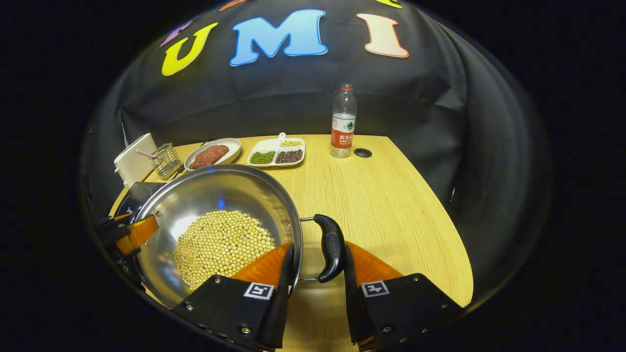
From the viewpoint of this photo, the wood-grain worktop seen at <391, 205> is twenty-nine centimetres away.
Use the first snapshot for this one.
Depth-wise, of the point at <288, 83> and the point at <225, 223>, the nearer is the point at <225, 223>.
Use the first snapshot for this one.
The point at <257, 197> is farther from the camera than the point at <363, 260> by eleven centimetres.
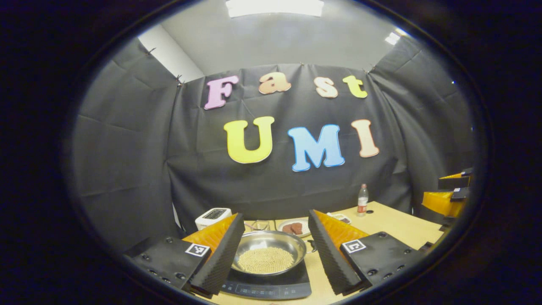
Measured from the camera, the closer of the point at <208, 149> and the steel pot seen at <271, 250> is the steel pot seen at <271, 250>.
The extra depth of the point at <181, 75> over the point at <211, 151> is nineteen centimetres.
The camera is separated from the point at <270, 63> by two hundred twenty-nine centimetres.
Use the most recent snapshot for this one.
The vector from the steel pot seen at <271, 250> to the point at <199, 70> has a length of three hundred fifty-one centimetres.
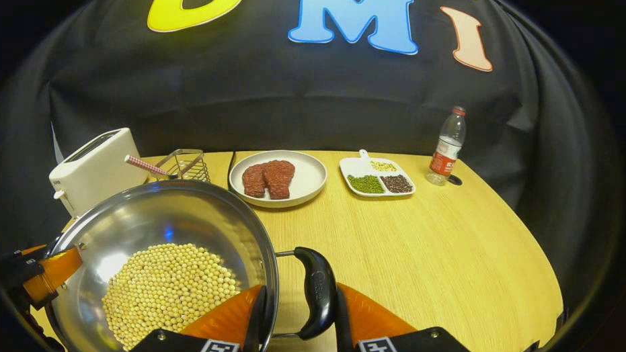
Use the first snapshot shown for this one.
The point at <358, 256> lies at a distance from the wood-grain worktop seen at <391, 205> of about twenty-two centimetres.
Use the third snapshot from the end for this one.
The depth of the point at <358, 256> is eleven centimetres.
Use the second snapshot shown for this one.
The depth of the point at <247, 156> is ninety centimetres.
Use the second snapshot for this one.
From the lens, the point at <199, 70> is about two hundred fourteen centimetres away.
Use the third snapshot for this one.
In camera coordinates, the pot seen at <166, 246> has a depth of twenty centimetres.
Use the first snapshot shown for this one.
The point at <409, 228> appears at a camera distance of twenty-four centimetres.
